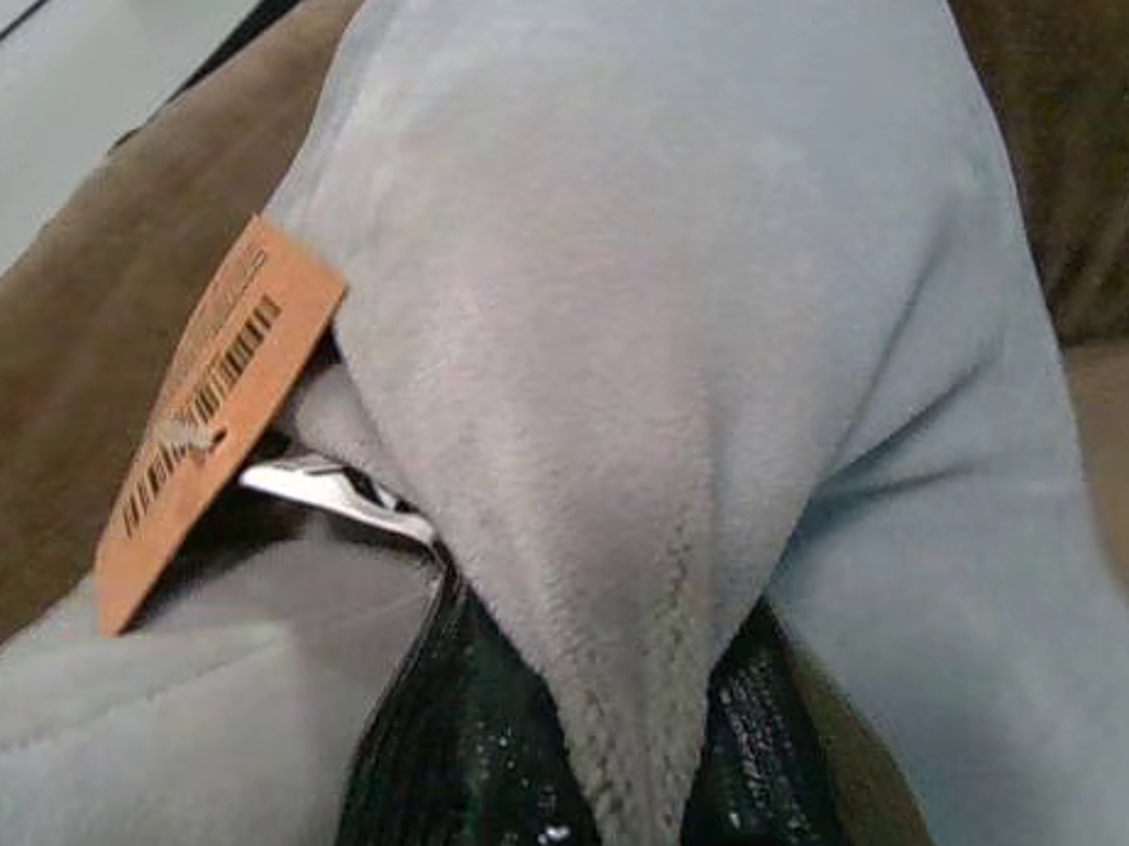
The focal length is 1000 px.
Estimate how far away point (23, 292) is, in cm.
42.3
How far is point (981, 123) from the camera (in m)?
0.145
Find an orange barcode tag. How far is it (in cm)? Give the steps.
Position in the image: (213, 414)
Endpoints: (97, 593), (304, 250)
Size in the image = sqrt((304 - 97)^2 + (593 - 250)^2) = 401 px
True size ≈ 5.1 cm
Depth = focal length * true size / size in the image = 1000 * 5.1 / 401 = 12.7 cm
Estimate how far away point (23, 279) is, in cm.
42.8
